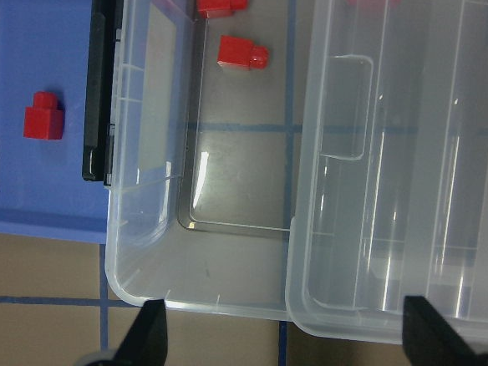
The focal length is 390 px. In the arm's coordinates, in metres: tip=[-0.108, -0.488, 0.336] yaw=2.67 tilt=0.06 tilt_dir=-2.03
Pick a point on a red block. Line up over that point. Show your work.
Red block: pixel (44, 119)
Spot straight below the gripper: (264, 198)
Error right in the picture ≈ -0.259 m
Error up in the picture ≈ 0.105 m
Picture right, in the arm's axes = (cos(yaw), sin(yaw)) = (cos(2.67), sin(2.67)) = (-0.891, 0.454)
Picture up, in the arm's axes = (-sin(yaw), cos(yaw)) = (-0.454, -0.891)
Move = error right × picture right + error up × picture up = -0.259 × (-0.891, 0.454) + 0.105 × (-0.454, -0.891) = (0.183, -0.211) m
Target = tip + move = (-0.108, -0.488) + (0.183, -0.211) = (0.075, -0.699) m
Distance to move = √(0.183² + (-0.211)²) = 0.279 m
Lined up already (within 0.02 m)? 0.279 ≥ 0.02, so no
